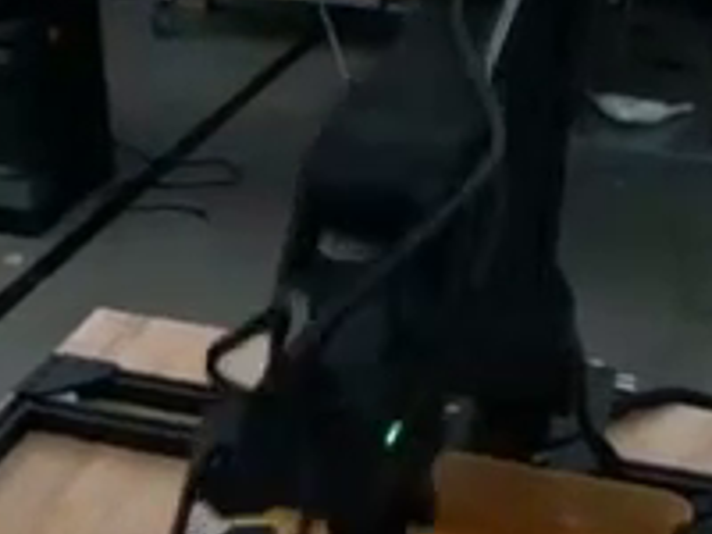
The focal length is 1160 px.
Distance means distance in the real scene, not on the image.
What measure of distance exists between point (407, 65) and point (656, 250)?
2.93 metres

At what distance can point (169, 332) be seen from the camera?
1039 mm

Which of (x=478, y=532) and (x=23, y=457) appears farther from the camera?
(x=23, y=457)

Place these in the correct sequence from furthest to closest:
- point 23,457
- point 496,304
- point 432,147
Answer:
1. point 23,457
2. point 496,304
3. point 432,147

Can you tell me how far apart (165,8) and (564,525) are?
5058 millimetres

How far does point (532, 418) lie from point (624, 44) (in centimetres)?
260.7

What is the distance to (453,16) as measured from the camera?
0.52 meters

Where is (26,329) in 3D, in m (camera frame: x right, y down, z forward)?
(-0.825, 0.161, 2.914)

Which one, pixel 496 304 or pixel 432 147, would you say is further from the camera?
pixel 496 304

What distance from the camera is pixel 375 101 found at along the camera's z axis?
482 millimetres

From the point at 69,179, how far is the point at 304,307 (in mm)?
3230

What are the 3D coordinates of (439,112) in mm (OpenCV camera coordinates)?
(34, -61, 472)

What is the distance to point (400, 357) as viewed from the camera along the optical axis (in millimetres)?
447

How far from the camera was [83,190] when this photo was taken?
3.66 m

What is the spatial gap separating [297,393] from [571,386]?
0.38 meters

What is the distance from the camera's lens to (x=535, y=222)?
69.7 centimetres

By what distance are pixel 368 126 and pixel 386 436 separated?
124 mm

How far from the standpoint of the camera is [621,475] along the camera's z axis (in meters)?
0.83

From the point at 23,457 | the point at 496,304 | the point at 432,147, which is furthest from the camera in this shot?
the point at 23,457

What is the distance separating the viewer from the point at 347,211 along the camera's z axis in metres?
0.47

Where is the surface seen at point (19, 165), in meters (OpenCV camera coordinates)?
(-0.970, -0.286, 3.403)

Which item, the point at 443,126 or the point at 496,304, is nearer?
the point at 443,126

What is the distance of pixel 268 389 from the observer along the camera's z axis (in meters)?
0.44
